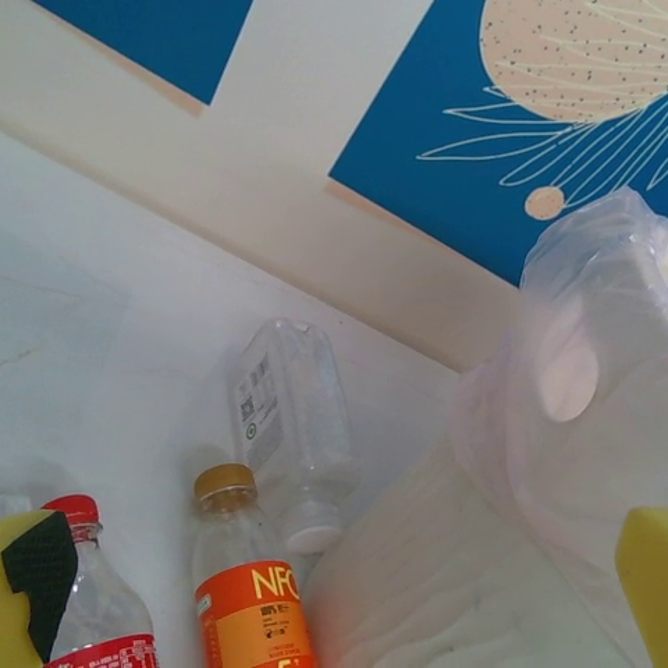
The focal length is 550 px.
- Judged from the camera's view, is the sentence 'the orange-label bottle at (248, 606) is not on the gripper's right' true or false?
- True
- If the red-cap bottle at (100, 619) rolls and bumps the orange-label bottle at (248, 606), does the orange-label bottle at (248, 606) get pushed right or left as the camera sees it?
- Right
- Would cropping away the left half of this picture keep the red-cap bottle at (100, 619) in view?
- No
